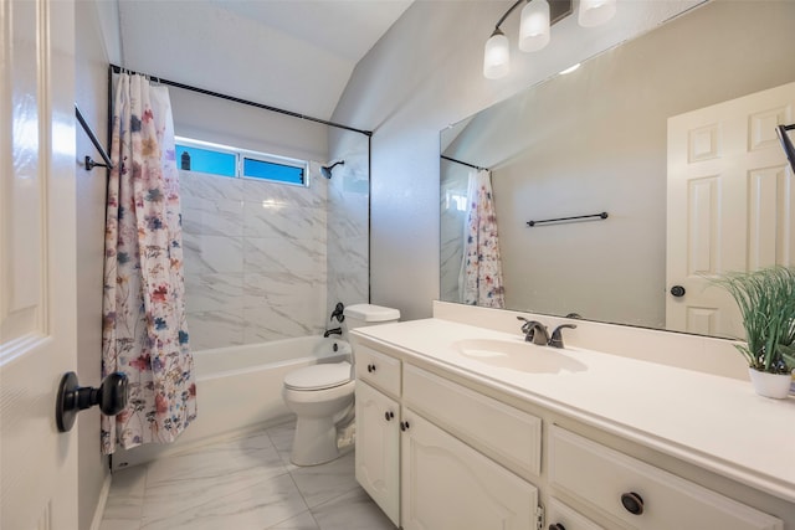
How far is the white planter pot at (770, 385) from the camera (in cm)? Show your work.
Edge pixels: (749, 375), (791, 382)
Real size ~ 9.6 cm
Size in pixels = sqrt((791 - 749)**2 + (382 - 375)**2) = 43 px
Focal length ~ 320 px
Distance = focal length * real size / size in pixels = 320 * 9.6 / 43 = 71.4 cm
